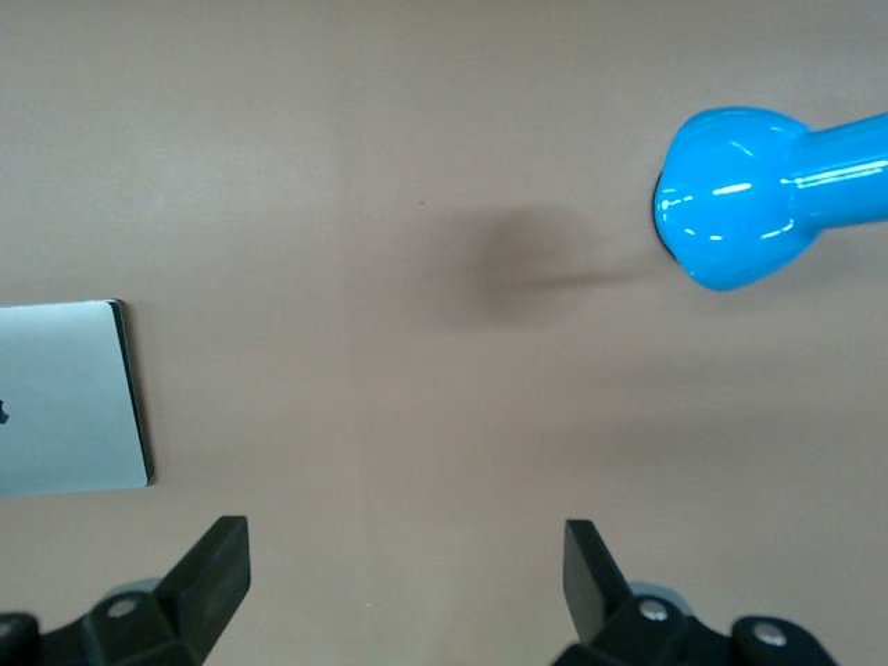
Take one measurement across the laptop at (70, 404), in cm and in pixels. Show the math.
True size ≈ 21.1 cm
Edges: (64, 302), (76, 489)
Apparent size = √((76 − 64)² + (489 − 302)²) = 187 px
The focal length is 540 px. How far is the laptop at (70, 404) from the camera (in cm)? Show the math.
Depth = focal length × true size ÷ apparent size = 540 × 21.1 ÷ 187 = 60.9 cm
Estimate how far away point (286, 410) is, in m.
0.591
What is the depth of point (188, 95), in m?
0.538
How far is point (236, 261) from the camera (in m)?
0.565
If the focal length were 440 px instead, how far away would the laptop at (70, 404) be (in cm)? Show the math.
Depth = focal length × true size ÷ apparent size = 440 × 21.1 ÷ 187 = 49.6 cm
